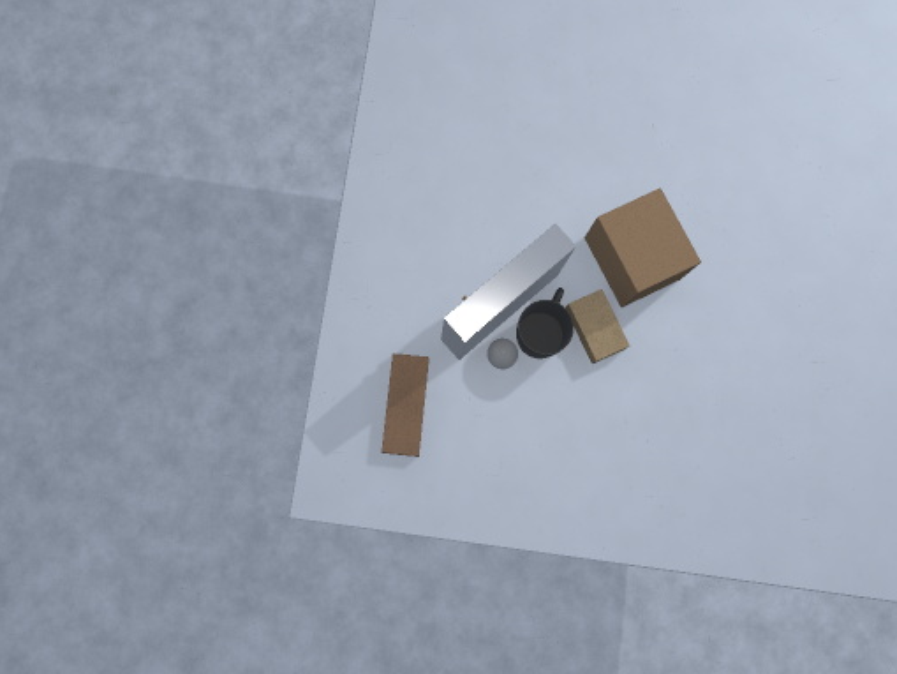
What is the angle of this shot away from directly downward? roughly 11°
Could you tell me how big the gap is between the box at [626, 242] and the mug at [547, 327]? roughly 73 millimetres
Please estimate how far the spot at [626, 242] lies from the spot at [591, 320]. roughly 118 millimetres
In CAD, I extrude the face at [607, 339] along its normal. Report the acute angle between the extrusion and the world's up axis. roughly 0°
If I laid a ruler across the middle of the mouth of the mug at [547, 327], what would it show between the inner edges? roughly 71 millimetres
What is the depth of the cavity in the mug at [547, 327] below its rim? roughly 57 millimetres
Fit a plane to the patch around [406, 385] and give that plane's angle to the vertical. roughly 90°
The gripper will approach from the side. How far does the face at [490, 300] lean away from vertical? roughly 89°
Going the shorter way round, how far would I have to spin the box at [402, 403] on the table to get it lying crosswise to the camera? roughly 84°
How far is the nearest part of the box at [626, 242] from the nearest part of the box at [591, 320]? roughly 21 millimetres
